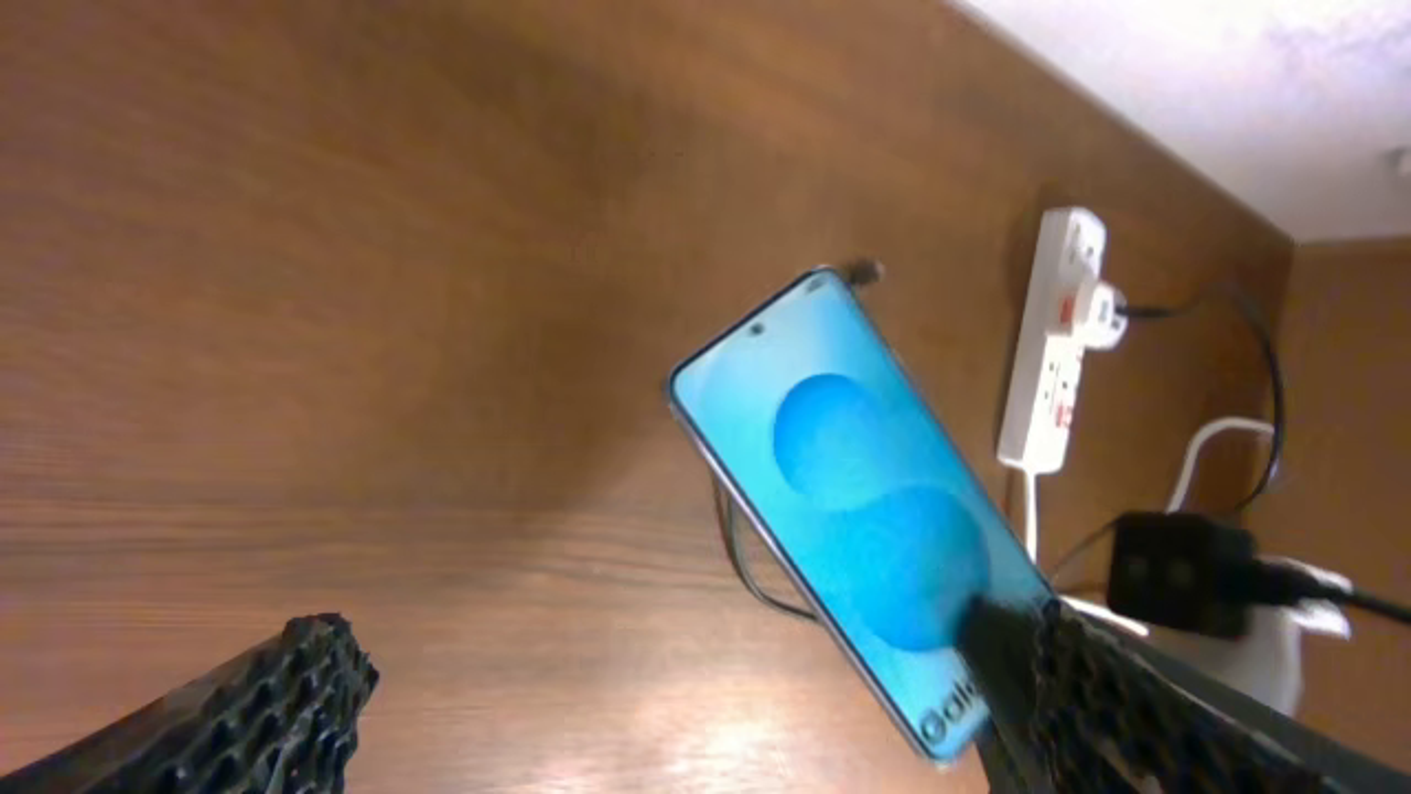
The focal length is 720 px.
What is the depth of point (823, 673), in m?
0.49
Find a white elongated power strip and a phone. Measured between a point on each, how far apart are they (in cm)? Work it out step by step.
White elongated power strip: at (1041, 404), depth ≈ 55.1 cm
Phone: at (816, 431), depth ≈ 21.5 cm
Difference in the image plane ≈ 22.6 cm
Depth difference = 55.1 - 21.5 = 33.6 cm
Distance = √(difference in the image plane² + depth difference²) = √(22.6² + 33.6²) = 40.5 cm
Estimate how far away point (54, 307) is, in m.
0.26
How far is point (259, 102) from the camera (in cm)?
29.1
